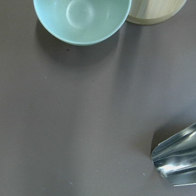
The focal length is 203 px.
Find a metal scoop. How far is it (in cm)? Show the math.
Location: (192, 155)
Edge pixels: (188, 126), (195, 184)
Apparent size = sqrt((195 - 188)^2 + (184 - 126)^2) = 58 px
Actual size ≈ 9.3 cm
Distance = focal length * actual size / apparent size = 203 * 9.3 / 58 = 32.6 cm
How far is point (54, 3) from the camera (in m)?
0.33
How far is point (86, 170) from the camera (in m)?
0.34
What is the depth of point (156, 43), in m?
0.34
